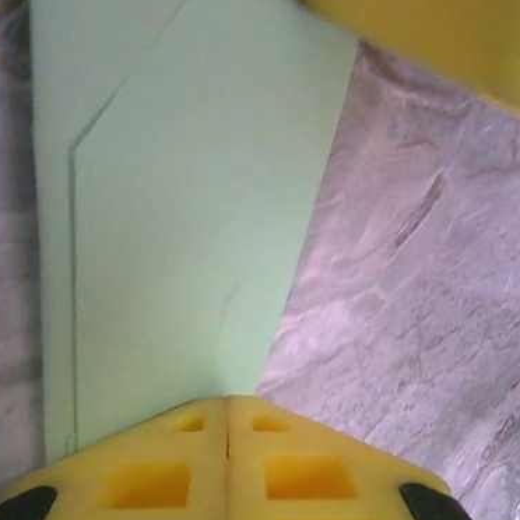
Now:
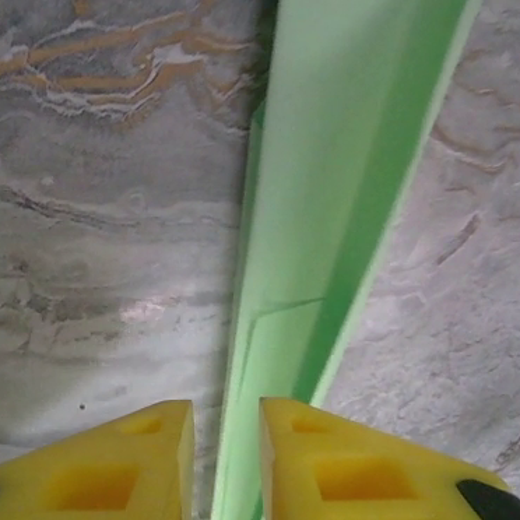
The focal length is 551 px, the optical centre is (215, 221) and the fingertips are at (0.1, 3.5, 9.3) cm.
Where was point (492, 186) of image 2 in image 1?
[457, 135]
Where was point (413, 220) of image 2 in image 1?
[357, 193]
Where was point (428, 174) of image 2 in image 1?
[372, 127]
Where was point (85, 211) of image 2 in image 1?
out of view
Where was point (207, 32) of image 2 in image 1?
out of view
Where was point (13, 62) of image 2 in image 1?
out of view
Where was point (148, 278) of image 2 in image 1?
out of view
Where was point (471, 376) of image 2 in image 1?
[448, 373]
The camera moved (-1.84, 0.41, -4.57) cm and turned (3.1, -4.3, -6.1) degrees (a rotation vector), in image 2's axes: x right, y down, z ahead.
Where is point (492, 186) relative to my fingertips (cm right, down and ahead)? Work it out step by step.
Match in image 1: (457, 135)
Lens distortion: small
Without the rotation = (457, 135) rotated by (-3.1, 4.3, 6.1) degrees = (513, 192)
Shift in x = 513 - 492 = 21 px
Pixels from centre = 513 - 215 = 298 px
Depth = (focal length * move right - pixels from centre * move ahead) / shift = (551 * (-1.84) - 298 * (-4.57)) / 21 = (-1013.84 - (-1361.86)) / 21 = 348.02 / 21 = 16.6 cm
Right of the camera = (x - centre x) * depth / focal length = (492 - 215) * 16.6 / 551 = 8.3 cm
Down from the camera = (y - centre y) * depth / focal length = (186 - 221) * 16.6 / 551 = -1.1 cm
Offset = (right, down, depth) - fingertips = (8.3, -1.1, 16.6) - (0.1, 3.5, 9.3) = (8.2, -4.6, 7.3) cm
Between the fingers? no
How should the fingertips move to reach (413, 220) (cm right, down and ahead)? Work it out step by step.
Match in image 1: (357, 193)
Lens distortion: small
Without the rotation = (357, 193) rotated by (-3.1, 4.3, 6.1) degrees = (403, 240)
Shift in y = 240 - 220 = 20 px
Pixels from centre = 240 - 221 = 19 px
Depth = (focal length * move down - pixels from centre * move ahead) / shift = (551 * 0.41 - 19 * (-4.57)) / 20 = (225.91 - (-86.83)) / 20 = 312.74 / 20 = 15.6 cm
Right of the camera = (x - centre x) * depth / focal length = (413 - 215) * 15.6 / 551 = 5.6 cm
Down from the camera = (y - centre y) * depth / focal length = (220 - 221) * 15.6 / 551 = 0.0 cm
Offset = (right, down, depth) - fingertips = (5.6, 0.0, 15.6) - (0.1, 3.5, 9.3) = (5.5, -3.5, 6.3) cm
Between the fingers? no
